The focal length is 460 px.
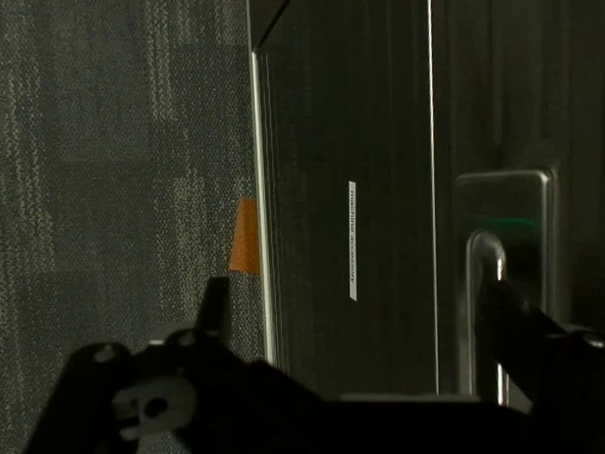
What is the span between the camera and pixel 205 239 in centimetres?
80.0

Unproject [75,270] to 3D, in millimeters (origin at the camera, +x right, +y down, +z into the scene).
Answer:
(-375, 72, 740)

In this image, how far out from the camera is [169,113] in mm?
766

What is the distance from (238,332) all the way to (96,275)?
266 mm

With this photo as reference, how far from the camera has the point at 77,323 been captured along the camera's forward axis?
74.7 cm

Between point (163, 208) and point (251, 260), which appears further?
point (251, 260)

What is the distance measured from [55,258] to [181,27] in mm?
436

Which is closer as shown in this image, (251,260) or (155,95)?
(155,95)

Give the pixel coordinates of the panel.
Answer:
[346, 138]

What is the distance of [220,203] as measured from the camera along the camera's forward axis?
803 mm

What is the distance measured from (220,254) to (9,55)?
18.07 inches

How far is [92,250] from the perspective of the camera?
74.5cm

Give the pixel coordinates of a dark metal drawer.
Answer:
(515, 195)

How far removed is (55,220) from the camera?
72.6 centimetres

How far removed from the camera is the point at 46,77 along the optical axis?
708 millimetres

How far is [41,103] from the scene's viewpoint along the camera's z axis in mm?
708

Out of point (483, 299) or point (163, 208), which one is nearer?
point (483, 299)

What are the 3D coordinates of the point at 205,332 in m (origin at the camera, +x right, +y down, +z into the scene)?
(-0.025, 0.027, 0.116)

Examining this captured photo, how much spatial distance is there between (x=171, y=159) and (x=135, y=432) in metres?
0.714
